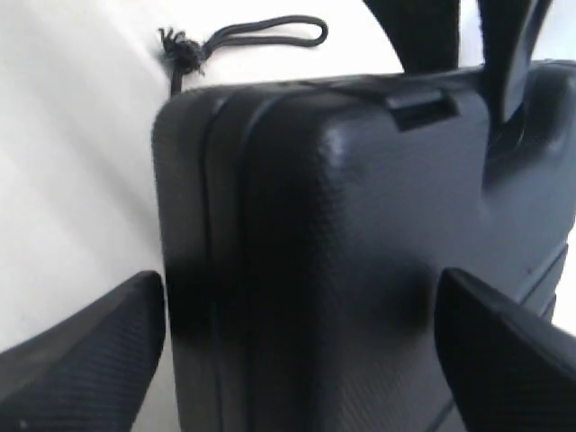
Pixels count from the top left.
Give me the depth of the surface at (x=256, y=222). Answer in centimeters.
Answer:
9 cm
Give me the depth of the surface at (x=78, y=250). Answer in centimeters.
Answer:
22 cm
Give me the depth of the surface at (x=49, y=338). Answer in centimeters.
Answer:
8 cm
Give me the depth of the surface at (x=318, y=398). Answer in centimeters.
Answer:
9 cm
